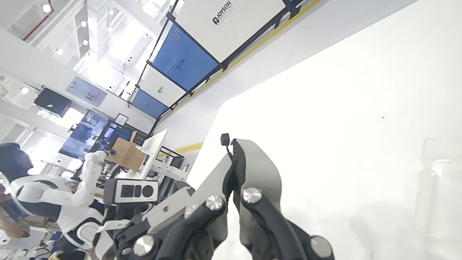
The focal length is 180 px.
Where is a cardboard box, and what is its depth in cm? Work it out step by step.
Position in the image: (128, 156)
Opposite edges: (122, 166), (132, 143)
Size in pixels = sqrt((132 - 122)**2 + (166 - 143)**2) = 25 px
Actual size ~ 21.9 cm
Depth = focal length * actual size / size in pixels = 180 * 21.9 / 25 = 157.7 cm
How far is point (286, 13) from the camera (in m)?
2.13
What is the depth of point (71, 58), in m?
4.17
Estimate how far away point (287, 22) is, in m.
2.08
